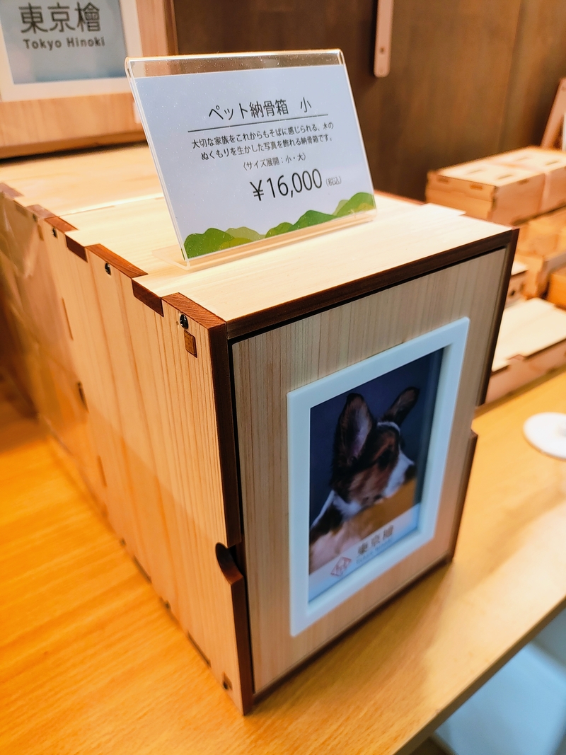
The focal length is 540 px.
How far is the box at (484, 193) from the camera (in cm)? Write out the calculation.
Edge pixels: (427, 176), (541, 202)
True span ≈ 14.9 cm
Span in the image = sqrt((541 - 427)^2 + (202 - 176)^2) = 117 px
Depth = focal length * true span / span in the image = 540 * 14.9 / 117 = 68.8 cm
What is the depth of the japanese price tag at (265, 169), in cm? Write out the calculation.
Edge pixels: (189, 55), (245, 248)
True span ≈ 7.9 cm
Span in the image = sqrt((245 - 189)^2 + (248 - 55)^2) = 201 px
Depth = focal length * true span / span in the image = 540 * 7.9 / 201 = 21.2 cm
